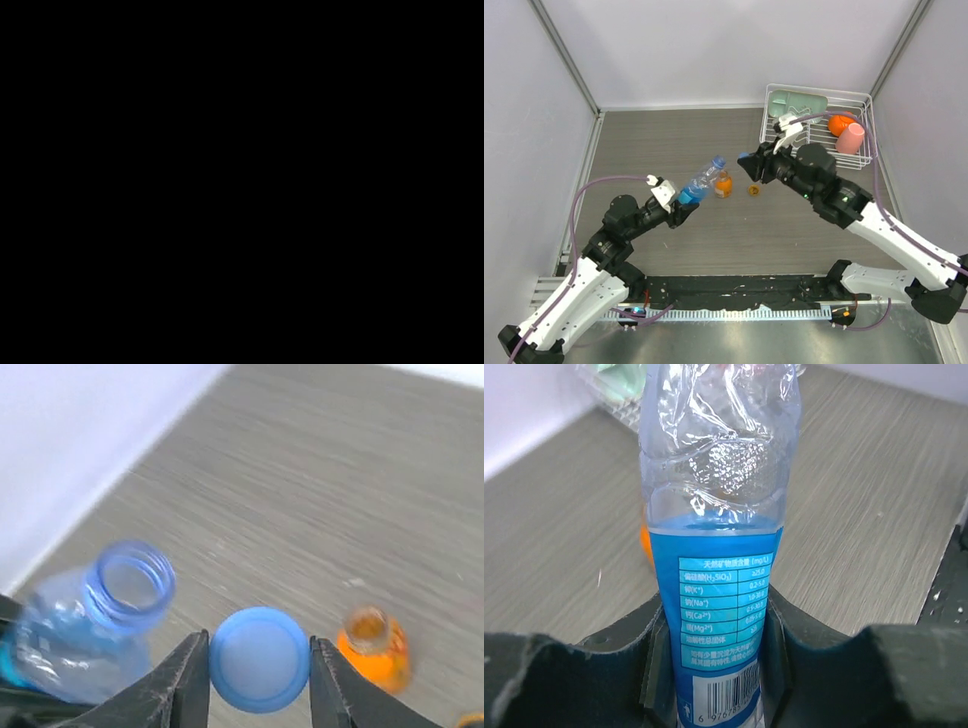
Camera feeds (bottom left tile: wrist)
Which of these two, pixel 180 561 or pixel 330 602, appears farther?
pixel 180 561

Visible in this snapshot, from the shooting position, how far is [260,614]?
0.141 m

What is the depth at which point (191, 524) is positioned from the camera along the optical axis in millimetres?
667

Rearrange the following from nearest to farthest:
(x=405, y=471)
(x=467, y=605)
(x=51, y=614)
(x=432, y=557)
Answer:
(x=51, y=614), (x=467, y=605), (x=432, y=557), (x=405, y=471)

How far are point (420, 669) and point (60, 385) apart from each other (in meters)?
0.628

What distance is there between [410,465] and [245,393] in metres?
0.315

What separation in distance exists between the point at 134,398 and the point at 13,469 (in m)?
0.226

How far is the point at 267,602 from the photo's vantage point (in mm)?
555

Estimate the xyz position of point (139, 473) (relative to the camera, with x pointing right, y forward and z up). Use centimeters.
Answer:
(-15.8, 76.7, 11.1)

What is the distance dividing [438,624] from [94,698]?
36.1cm

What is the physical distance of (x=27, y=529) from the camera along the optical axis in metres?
0.777

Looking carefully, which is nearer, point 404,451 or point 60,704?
point 60,704

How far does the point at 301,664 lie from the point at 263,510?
50.7cm

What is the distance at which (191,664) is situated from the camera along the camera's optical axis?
114mm

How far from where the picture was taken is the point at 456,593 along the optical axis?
482 millimetres

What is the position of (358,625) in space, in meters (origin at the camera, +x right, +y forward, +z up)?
(0.098, 0.390, -0.067)

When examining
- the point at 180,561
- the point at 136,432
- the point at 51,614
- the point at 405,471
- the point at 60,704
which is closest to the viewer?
the point at 51,614

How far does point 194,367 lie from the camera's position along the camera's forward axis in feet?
2.886

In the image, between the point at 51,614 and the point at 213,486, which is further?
the point at 213,486

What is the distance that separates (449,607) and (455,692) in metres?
0.090

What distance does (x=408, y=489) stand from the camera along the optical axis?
0.577 m

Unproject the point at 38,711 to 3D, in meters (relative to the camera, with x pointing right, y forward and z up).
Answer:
(-0.114, 0.263, -0.092)

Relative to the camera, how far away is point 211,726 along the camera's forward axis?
49.3cm
